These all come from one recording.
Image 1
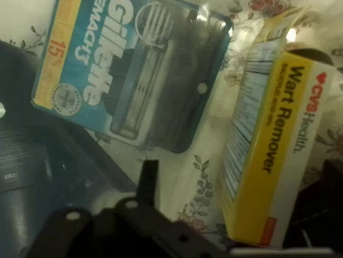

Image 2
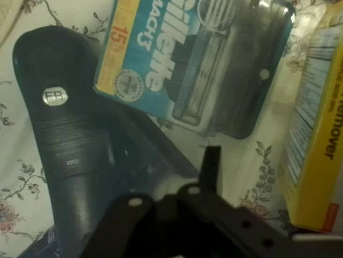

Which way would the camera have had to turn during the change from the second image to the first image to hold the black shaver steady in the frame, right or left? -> Left.
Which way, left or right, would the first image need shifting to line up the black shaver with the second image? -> Right.
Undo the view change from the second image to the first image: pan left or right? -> Left.
